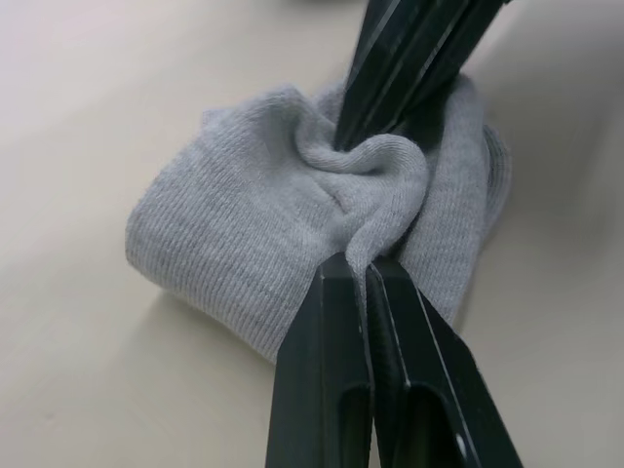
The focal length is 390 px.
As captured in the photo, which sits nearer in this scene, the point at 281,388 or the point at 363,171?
the point at 281,388

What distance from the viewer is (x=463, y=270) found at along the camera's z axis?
0.10m

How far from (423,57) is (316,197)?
0.153ft

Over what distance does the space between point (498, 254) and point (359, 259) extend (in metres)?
0.05

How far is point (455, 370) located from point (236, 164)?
6.8cm

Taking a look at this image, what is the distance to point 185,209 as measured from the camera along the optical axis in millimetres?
91

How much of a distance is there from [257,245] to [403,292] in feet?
0.13

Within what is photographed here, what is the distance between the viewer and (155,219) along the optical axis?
9.0cm

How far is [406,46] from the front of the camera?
98 mm

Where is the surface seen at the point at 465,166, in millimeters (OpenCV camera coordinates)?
(40, -18, 100)

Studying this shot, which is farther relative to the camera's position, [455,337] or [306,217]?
[306,217]

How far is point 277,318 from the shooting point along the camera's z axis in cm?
8.9

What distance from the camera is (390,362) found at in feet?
0.20

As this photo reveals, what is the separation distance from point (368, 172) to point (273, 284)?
44 millimetres

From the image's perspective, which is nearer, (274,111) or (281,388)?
(281,388)

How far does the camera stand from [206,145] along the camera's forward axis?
96 mm

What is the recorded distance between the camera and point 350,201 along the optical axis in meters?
0.10

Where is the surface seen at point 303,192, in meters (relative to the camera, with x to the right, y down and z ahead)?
(-0.002, -0.012, 0.109)

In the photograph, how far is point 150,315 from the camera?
11.0 centimetres

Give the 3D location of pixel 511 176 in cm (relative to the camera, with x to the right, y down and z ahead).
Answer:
(6.3, -1.8, 12.2)

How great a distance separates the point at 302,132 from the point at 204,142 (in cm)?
3.0
